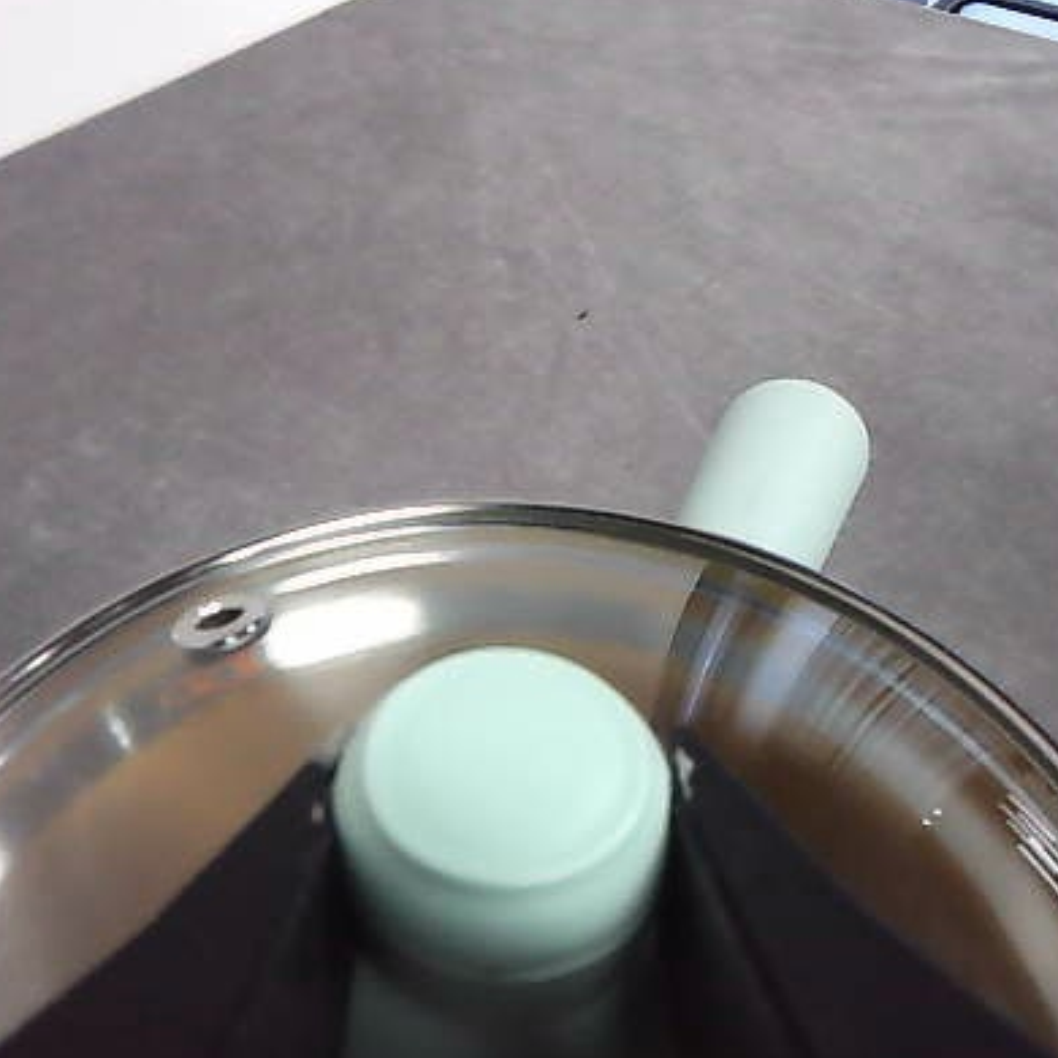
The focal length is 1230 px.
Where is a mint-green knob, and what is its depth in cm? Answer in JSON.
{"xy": [500, 788], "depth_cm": 10.8}
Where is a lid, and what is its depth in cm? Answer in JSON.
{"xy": [101, 769], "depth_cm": 16.2}
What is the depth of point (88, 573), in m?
0.38
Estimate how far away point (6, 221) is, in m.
0.54
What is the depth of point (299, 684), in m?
0.17
